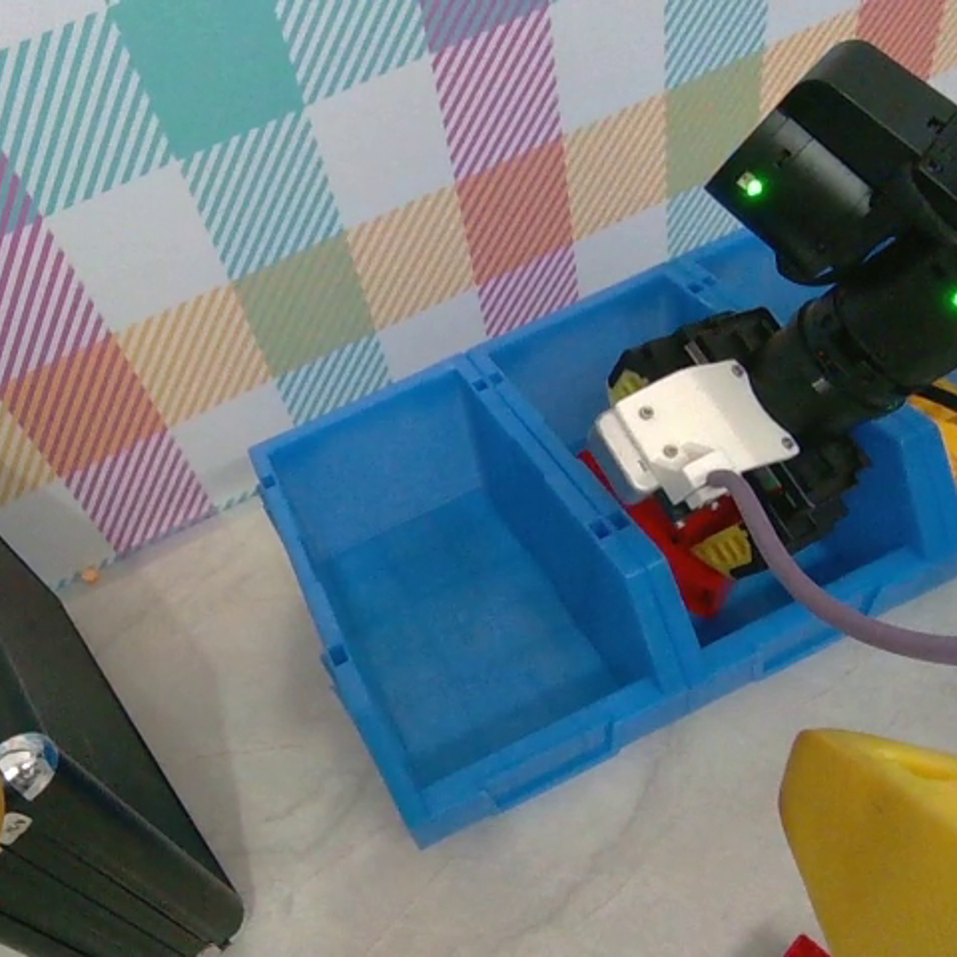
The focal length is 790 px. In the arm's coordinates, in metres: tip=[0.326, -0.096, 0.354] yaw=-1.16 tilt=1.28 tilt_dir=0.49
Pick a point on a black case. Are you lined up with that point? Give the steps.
Black case: pixel (106, 868)
Going straight down, the gripper lands: below the picture
Offset right in the picture ≈ -0.157 m
Offset up in the picture ≈ 0.073 m
Picture right, in the arm's axes = (cos(yaw), sin(yaw)) = (cos(-1.16), sin(-1.16)) = (0.399, -0.917)
Picture up, in the arm's axes = (-sin(yaw), cos(yaw)) = (0.917, 0.399)
Move = offset right · picture right + offset up · picture up = -0.157 · (0.399, -0.917) + 0.073 · (0.917, 0.399) = (0.004, 0.173) m
Target = tip + move = (0.326, -0.096) + (0.004, 0.173) = (0.330, 0.077) m
Distance to move = √(0.004² + 0.173²) = 0.173 m
Lined up (within 0.02 m)? 0.173 ≥ 0.02, so no
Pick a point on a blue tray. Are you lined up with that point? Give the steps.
Blue tray: pixel (509, 637)
Going straight down, the gripper lands: below the picture
Offset right in the picture ≈ 0.002 m
Offset up in the picture ≈ 0.241 m
Picture right, in the arm's axes = (cos(yaw), sin(yaw)) = (cos(-1.16), sin(-1.16)) = (0.399, -0.917)
Picture up, in the arm's axes = (-sin(yaw), cos(yaw)) = (0.917, 0.399)
Move = offset right · picture right + offset up · picture up = 0.002 · (0.399, -0.917) + 0.241 · (0.917, 0.399) = (0.222, 0.094) m
Target = tip + move = (0.326, -0.096) + (0.222, 0.094) = (0.548, -0.002) m
Distance to move = √(0.222² + 0.094²) = 0.241 m
Lined up (within 0.02 m)? 0.241 ≥ 0.02, so no
